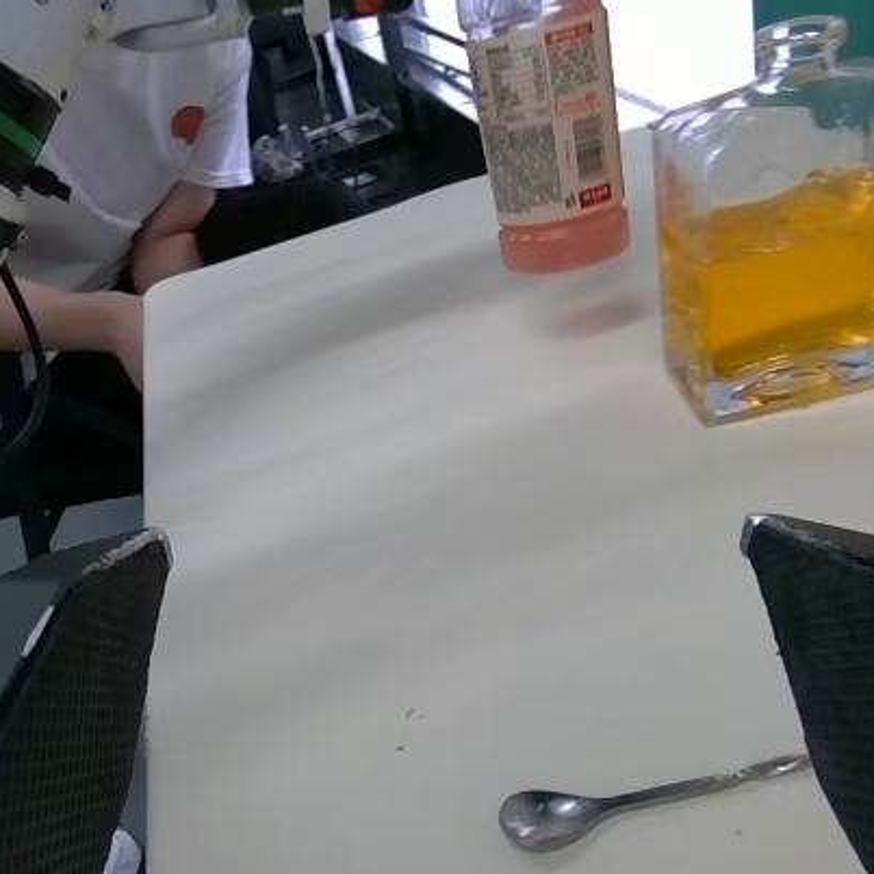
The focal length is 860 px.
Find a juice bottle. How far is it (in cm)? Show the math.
Pixel: (538, 31)
Edges: (483, 127), (615, 114)
Size in the image = √((615 − 483)² + (127 − 114)²) = 133 px
Actual size ≈ 5.7 cm
Depth = focal length × actual size / size in the image = 860 × 5.7 / 133 = 36.9 cm
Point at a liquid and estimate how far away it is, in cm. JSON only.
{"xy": [783, 291], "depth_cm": 32.3}
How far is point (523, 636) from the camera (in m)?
0.295
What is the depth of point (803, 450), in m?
0.335
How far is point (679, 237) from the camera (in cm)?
33.2
